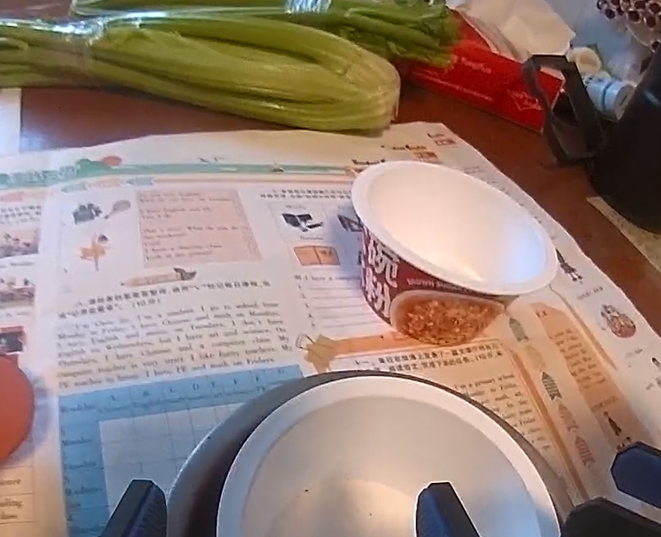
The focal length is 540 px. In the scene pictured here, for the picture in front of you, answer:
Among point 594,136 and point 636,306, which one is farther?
point 594,136

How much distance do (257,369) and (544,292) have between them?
197mm

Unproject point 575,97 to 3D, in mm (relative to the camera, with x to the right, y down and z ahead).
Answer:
(267, -195, 527)

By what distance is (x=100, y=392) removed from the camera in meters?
0.202

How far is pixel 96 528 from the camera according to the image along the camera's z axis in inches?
6.27

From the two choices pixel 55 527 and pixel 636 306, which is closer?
pixel 55 527

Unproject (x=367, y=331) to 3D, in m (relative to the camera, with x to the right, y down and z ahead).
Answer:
(0.018, 0.030, 0.261)

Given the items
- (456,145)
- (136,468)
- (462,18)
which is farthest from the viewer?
(462,18)

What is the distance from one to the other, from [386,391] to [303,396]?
0.028m

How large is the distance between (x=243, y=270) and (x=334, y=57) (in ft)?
0.666

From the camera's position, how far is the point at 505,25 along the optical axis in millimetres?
504

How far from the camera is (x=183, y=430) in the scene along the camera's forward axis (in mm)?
198

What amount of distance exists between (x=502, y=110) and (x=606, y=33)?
1.328ft

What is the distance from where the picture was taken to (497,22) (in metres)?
0.502

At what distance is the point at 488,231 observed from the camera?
0.975 ft

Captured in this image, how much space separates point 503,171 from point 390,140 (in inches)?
3.99

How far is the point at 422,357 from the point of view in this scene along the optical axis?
0.258 meters

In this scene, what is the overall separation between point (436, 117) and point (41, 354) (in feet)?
1.328

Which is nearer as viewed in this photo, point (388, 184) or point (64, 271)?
point (64, 271)

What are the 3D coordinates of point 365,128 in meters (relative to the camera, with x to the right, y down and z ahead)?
(0.028, -0.110, 0.410)

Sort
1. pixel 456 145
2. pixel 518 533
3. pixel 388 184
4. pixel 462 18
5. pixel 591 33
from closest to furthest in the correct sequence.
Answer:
pixel 518 533, pixel 388 184, pixel 456 145, pixel 462 18, pixel 591 33

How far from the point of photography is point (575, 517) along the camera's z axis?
11.6 cm

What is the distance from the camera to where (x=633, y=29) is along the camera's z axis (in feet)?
2.128
